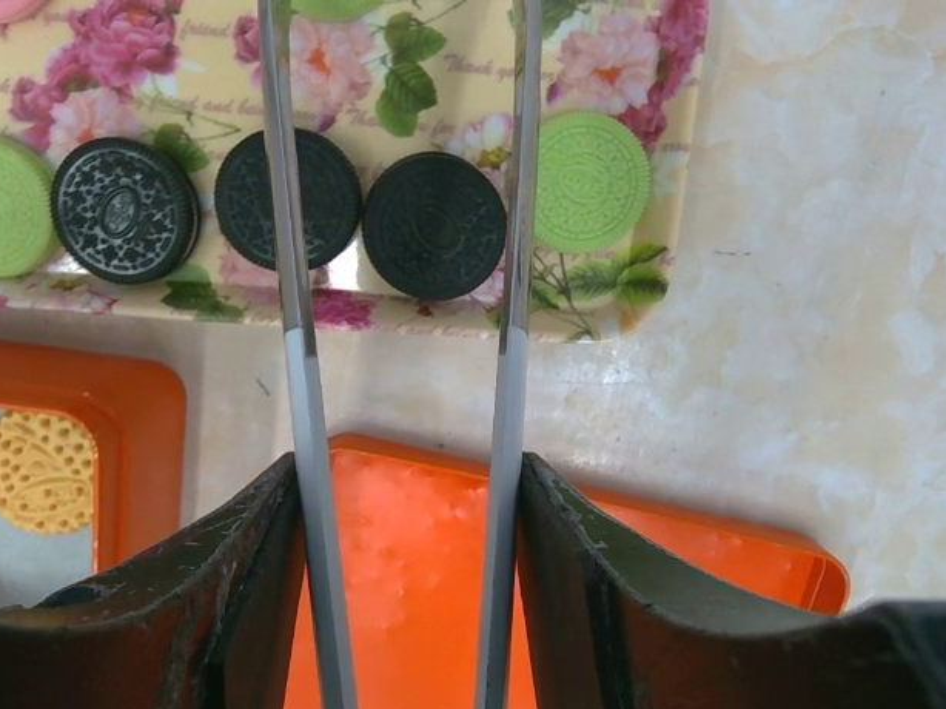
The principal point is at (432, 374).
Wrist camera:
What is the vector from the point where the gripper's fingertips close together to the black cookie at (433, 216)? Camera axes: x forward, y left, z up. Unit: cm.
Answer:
(6.1, -0.4, 7.0)
